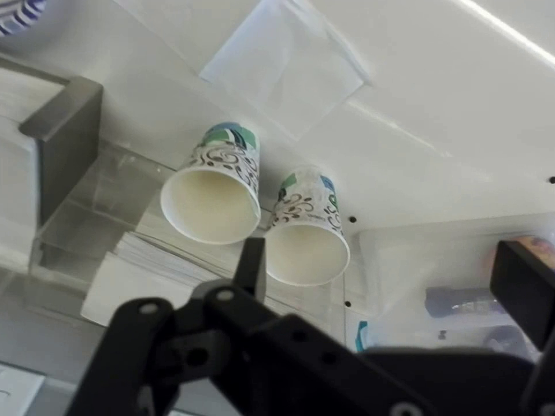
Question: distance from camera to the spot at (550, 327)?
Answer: The depth is 4.8 in.

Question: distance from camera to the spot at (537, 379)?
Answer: The depth is 2.9 in.

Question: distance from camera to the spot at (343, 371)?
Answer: The depth is 3.1 in.

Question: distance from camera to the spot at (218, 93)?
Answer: The depth is 16.8 in.

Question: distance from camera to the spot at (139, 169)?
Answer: The depth is 19.4 in.

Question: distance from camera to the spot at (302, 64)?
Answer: The depth is 15.7 in.

